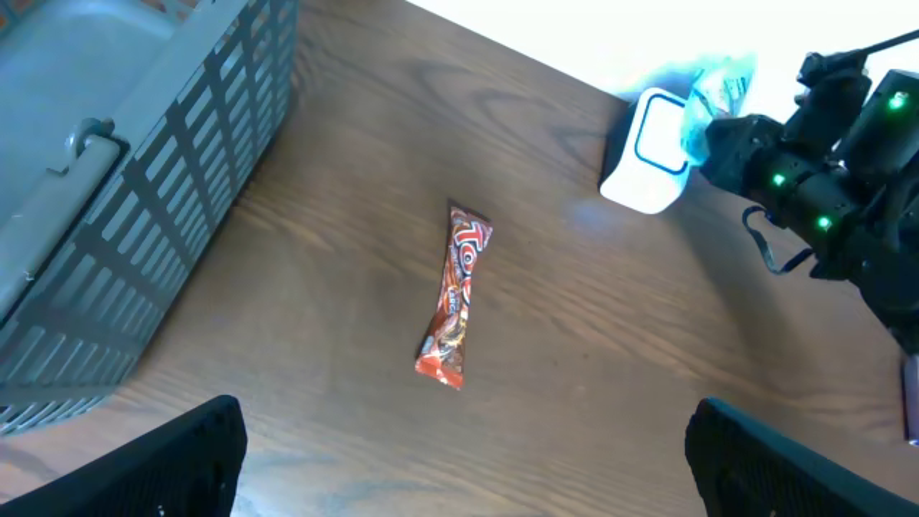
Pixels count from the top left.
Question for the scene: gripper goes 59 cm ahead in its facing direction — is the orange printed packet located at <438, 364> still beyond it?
No.
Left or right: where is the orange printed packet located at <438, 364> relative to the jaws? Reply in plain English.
For the orange printed packet located at <438, 364>, it's left.
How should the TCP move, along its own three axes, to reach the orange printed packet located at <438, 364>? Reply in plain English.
Using the gripper's own axes, the move from the fingertips to the orange printed packet located at <438, 364> is 2.3 cm left, 21.9 cm down and 29.2 cm forward.
